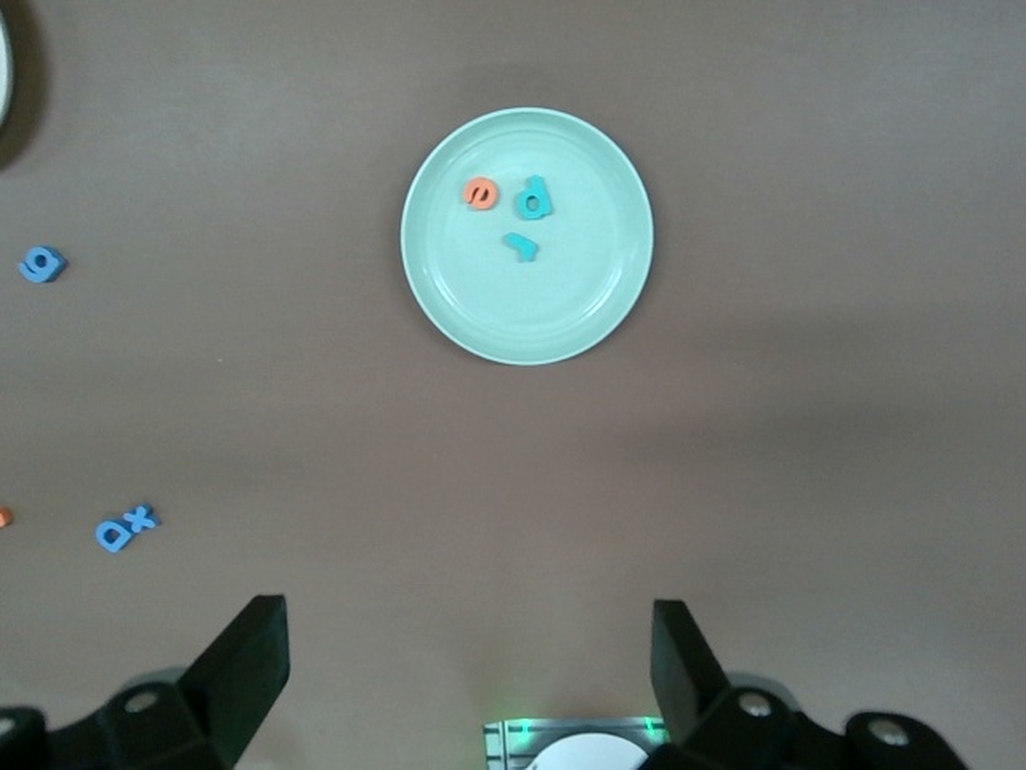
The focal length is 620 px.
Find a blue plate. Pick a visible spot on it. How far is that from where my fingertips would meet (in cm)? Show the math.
Where the fingertips would meet: at (476, 613), depth ≈ 16.4 cm
Blue plate: at (510, 305), depth ≈ 52.5 cm
Forward = object depth − fingertip depth = 52.5 − 16.4 = 36.1 cm
Right of the fingertips ≈ 0.5 cm
Down from the fingertips ≈ -12.9 cm
Distance = √(forward² + right² + down²) = √(36.1² + 0.5² + (-12.9)²) = 38.3 cm
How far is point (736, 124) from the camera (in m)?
0.483
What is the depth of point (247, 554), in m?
0.605
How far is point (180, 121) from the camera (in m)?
0.491
